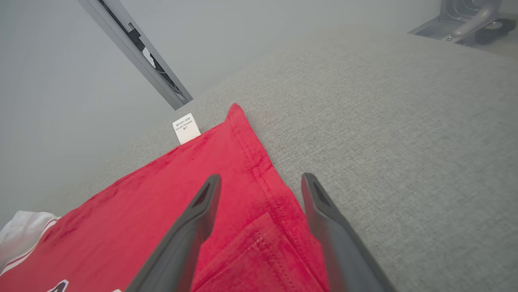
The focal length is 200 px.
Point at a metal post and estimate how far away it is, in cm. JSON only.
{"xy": [137, 52], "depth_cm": 52.7}
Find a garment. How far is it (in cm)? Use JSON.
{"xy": [169, 195], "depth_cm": 18.3}
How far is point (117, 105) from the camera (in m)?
0.582
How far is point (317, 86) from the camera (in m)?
0.212
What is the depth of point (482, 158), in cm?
11.2
